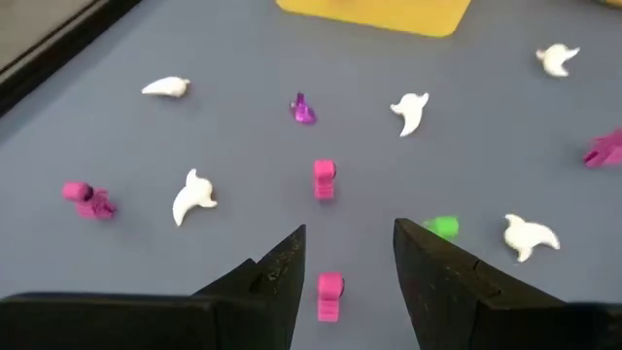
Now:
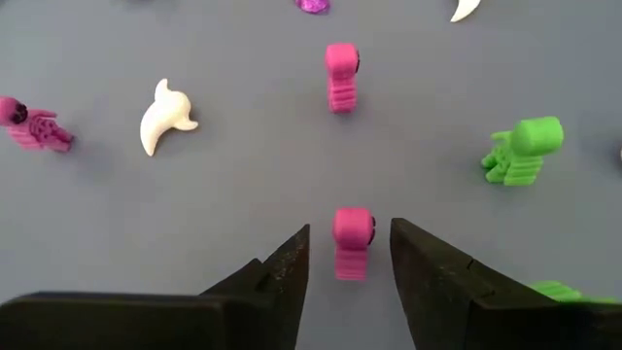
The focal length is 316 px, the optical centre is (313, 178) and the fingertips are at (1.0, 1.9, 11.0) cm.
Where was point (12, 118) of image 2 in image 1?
[83, 197]
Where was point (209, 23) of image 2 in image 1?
[226, 125]
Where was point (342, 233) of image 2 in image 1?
[322, 288]
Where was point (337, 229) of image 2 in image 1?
[319, 286]
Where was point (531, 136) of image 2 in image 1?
[439, 229]
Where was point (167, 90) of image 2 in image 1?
[196, 178]
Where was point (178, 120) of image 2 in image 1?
[202, 199]
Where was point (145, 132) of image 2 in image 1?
[176, 208]
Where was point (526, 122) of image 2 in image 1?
[437, 219]
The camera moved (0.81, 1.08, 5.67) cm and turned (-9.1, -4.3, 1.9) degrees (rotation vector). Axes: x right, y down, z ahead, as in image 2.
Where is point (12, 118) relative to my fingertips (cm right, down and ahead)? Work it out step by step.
Same point in image 1: (83, 197)
Lens distortion: small
Without the rotation = (83, 197) rotated by (9.1, 4.3, -1.9) degrees = (117, 154)
Disparity in x = 117 − 12 = 105 px
Pixels from centre = 117 − 313 = -196 px
Depth = (focal length × move right − pixels from centre × move ahead) / disparity = (316 × 0.81 − (-196) × 5.67) / 105 = (255.96 − (-1111.32)) / 105 = 1367.28 / 105 = 13.0 cm
Right of the camera ≈ -12.6 cm
Down from the camera ≈ -2.5 cm
From the fingertips = (right, down, depth) − fingertips = (-12.6, -2.5, 13.0) − (1.0, 1.9, 11.0) = (-13.6, -4.4, 2.0) cm
Between the fingers? no
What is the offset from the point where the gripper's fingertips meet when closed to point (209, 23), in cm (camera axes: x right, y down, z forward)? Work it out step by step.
Same point in image 1: (226, 125)
Lens distortion: small
Without the rotation = (226, 125) rotated by (9.1, 4.3, -1.9) degrees = (246, 76)
Disparity in y = 76 − 23 = 53 px
Pixels from centre = 76 − 178 = -102 px
Depth = (focal length × move down − pixels from centre × move ahead) / disparity = (316 × 1.08 − (-102) × 5.67) / 53 = (341.28 − (-578.34)) / 53 = 919.62 / 53 = 17.4 cm
Right of the camera ≈ -5.8 cm
Down from the camera ≈ -8.6 cm
From the fingertips = (right, down, depth) − fingertips = (-5.8, -8.6, 17.4) − (1.0, 1.9, 11.0) = (-6.8, -10.5, 6.4) cm
Between the fingers? no
